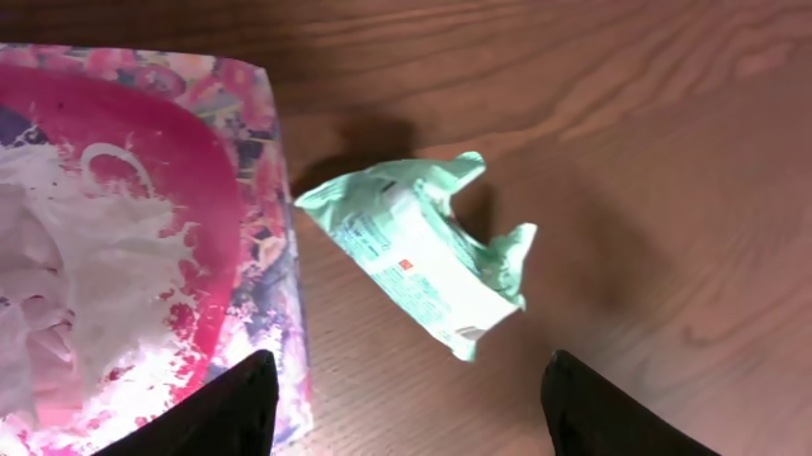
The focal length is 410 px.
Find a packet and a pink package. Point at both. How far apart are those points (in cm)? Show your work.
Packet: pixel (425, 253), depth ≈ 16.9 cm
Pink package: pixel (114, 253), depth ≈ 10.2 cm
Gap across the image ≈ 8.0 cm
Depth gap = 16.9 - 10.2 = 6.7 cm
Total distance = √(gap across the image² + depth gap²) = √(8.0² + 6.7²) = 10.4 cm
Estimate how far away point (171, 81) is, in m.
0.117
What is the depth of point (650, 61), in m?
0.302
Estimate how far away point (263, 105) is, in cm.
13.0
